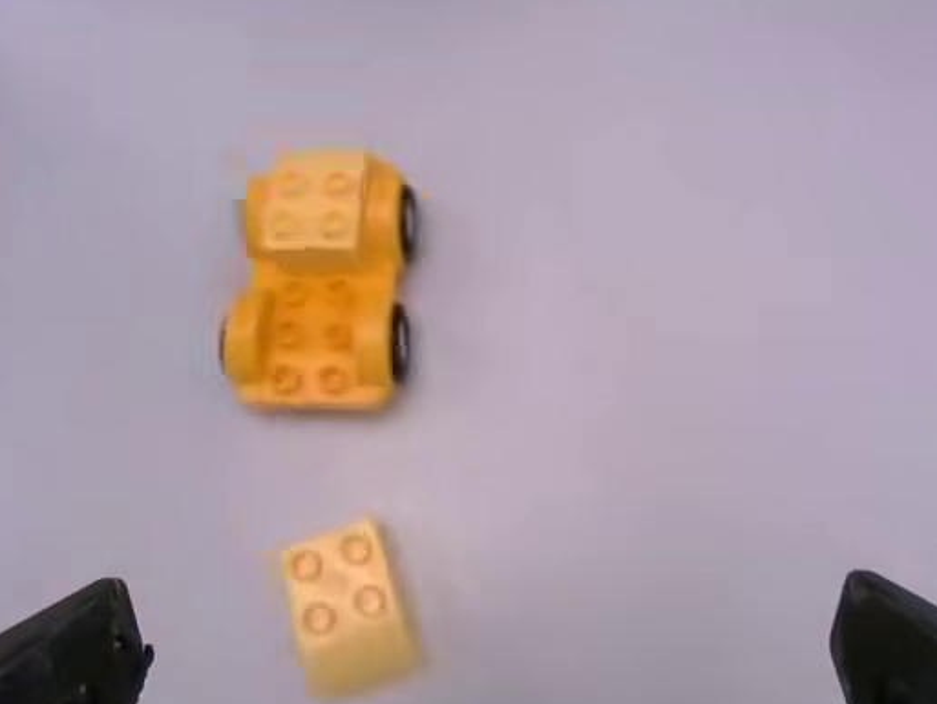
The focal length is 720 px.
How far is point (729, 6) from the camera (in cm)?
31.3
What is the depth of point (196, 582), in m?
0.24
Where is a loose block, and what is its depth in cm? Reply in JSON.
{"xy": [349, 617], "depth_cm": 21.7}
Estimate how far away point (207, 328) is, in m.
0.27
